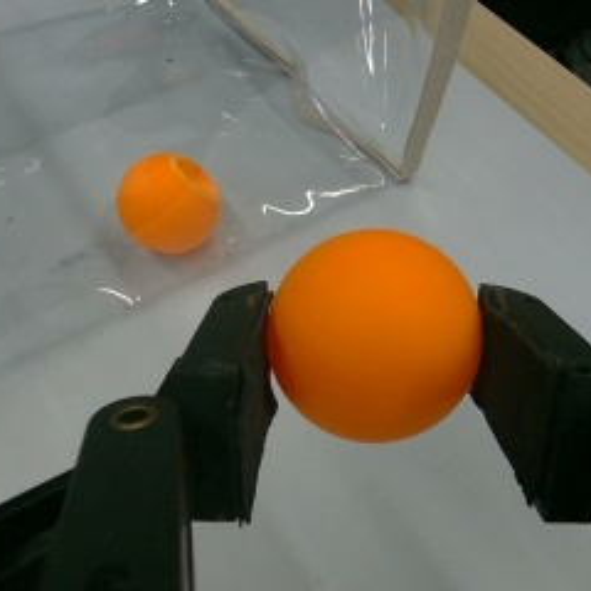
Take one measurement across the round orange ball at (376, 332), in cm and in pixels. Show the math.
Physical size ≈ 3.4 cm
Opposite edges: (301, 412), (447, 259)
Apparent size = √((447 − 301)² + (412 − 259)²) = 211 px
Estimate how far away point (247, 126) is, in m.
0.277
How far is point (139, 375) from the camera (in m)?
0.201
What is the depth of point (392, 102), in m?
0.292
